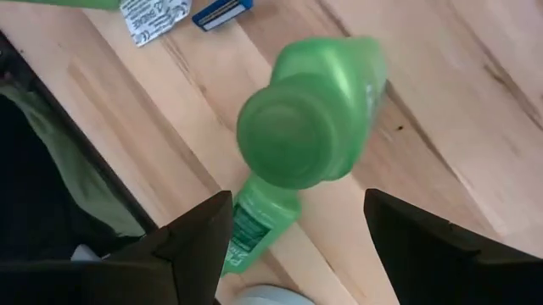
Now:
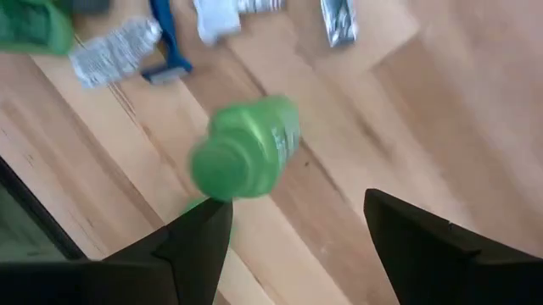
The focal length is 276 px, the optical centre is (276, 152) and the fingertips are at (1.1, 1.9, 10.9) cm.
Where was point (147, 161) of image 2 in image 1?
[203, 123]
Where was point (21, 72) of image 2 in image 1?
[77, 29]
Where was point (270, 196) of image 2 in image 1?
[351, 173]
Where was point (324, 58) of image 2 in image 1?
out of view
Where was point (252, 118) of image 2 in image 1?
[336, 58]
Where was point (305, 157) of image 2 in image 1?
[398, 118]
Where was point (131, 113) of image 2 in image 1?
[185, 69]
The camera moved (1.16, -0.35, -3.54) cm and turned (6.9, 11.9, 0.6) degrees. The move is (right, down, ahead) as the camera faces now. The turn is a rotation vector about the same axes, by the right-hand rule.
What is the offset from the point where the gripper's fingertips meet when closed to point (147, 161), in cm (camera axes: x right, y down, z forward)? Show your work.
In image 1: (203, 123)
Lens distortion: small, but there's too little parallax to triangulate reliably
Estimated depth ≈ 20.7 cm
Right of the camera = (x − centre x) × depth / focal length = (147 − 276) × 20.7 / 276 = -9.7 cm
Down from the camera = (y − centre y) × depth / focal length = (161 − 152) × 20.7 / 276 = 0.7 cm
From the fingertips = (right, down, depth) − fingertips = (-9.7, 0.7, 20.7) − (1.1, 1.9, 10.9) = (-10.8, -1.2, 9.8) cm
Is that point where the fingertips would close? no
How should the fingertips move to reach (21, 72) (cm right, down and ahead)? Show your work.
In image 1: (77, 29)
Lens distortion: small
Without the rotation = (77, 29) rotated by (-6.9, -11.9, -0.6) degrees = (-14, 50)
Disparity in x = -14 − 21 = -35 px
Pixels from centre = -14 − 276 = -290 px
Depth = (focal length × move right − pixels from centre × move ahead) / disparity = (276 × 1.16 − (-290) × (-3.54)) / (-35) = (320.16 − 1026.6) / (-35) = -706.44 / (-35) = 20.2 cm
Right of the camera ≈ -19.0 cm
Down from the camera ≈ -6.0 cm
From the fingertips = (right, down, depth) − fingertips = (-19.0, -6.0, 20.2) − (1.1, 1.9, 10.9) = (-20.1, -7.9, 9.3) cm
Is that point where the fingertips would close? no
